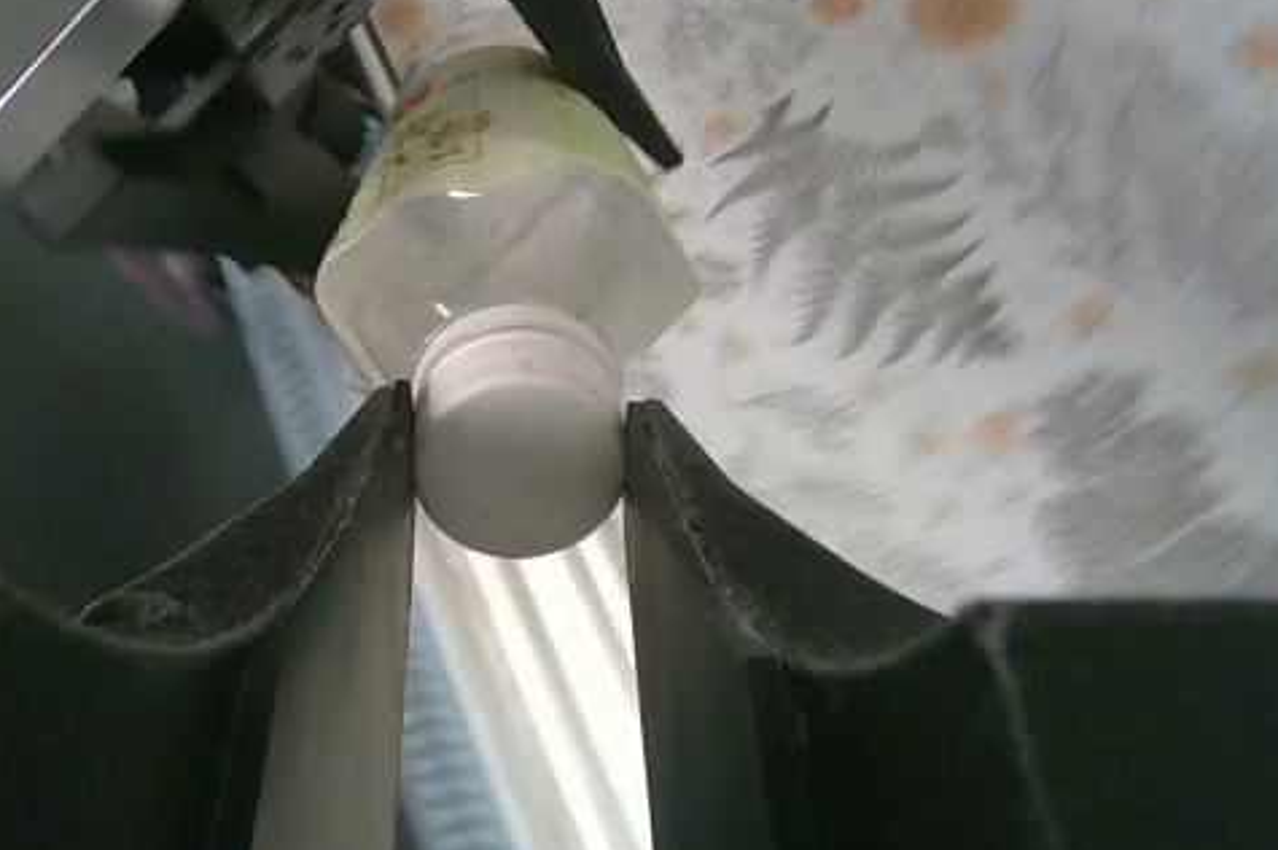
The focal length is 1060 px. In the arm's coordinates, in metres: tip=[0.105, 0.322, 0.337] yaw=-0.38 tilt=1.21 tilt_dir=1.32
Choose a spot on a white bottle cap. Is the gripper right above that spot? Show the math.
White bottle cap: at (517, 437)
Going straight down, the gripper lands at: (525, 414)
Offset right in the picture ≈ 0.004 m
Offset up in the picture ≈ -0.005 m
Picture right, in the arm's axes = (cos(yaw), sin(yaw)) = (cos(-0.38), sin(-0.38)) = (0.929, -0.371)
Picture up, in the arm's axes = (-sin(yaw), cos(yaw)) = (0.371, 0.929)
Move = offset right × picture right + offset up × picture up = 0.004 × (0.929, -0.371) + (-0.005) × (0.371, 0.929) = (0.002, -0.006) m
New position = tip + move = (0.105, 0.322) + (0.002, -0.006) = (0.107, 0.316) m
Distance to move = √(0.002² + (-0.006)²) = 0.006 m
Lined up (within 0.02 m)? 0.006 < 0.02, so yes
